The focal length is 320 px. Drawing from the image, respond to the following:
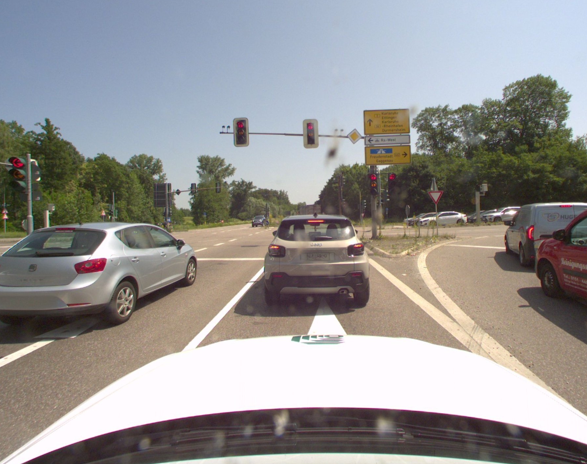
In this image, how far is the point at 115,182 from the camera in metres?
79.0

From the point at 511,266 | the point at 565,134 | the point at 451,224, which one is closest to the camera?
the point at 511,266

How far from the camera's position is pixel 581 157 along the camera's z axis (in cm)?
4265

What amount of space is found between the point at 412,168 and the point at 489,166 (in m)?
11.8

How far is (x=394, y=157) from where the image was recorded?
53.3 feet

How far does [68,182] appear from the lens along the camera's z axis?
67.6m

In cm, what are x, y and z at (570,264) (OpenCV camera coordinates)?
(448, 52, 489)

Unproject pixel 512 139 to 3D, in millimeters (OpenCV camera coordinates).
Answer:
(42874, -17891, 58690)

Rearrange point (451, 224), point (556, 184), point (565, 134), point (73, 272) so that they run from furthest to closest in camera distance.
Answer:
point (565, 134) > point (556, 184) > point (451, 224) > point (73, 272)

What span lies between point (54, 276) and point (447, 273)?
7.87 m

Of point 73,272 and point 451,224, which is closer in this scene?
point 73,272

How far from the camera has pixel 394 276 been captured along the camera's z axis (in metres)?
7.69

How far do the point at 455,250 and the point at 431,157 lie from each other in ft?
179

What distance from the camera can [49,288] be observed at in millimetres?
4262

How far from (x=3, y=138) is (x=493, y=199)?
88666 mm

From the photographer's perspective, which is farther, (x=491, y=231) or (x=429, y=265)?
(x=491, y=231)

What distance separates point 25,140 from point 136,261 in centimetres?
8794

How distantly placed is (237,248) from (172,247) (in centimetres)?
857

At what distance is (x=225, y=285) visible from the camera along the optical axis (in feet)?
23.4

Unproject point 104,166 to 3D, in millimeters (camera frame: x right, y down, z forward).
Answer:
(-44323, -15415, 77622)

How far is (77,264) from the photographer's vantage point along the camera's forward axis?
4.37 metres

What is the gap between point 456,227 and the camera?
26253 millimetres

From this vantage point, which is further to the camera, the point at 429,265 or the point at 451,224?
the point at 451,224
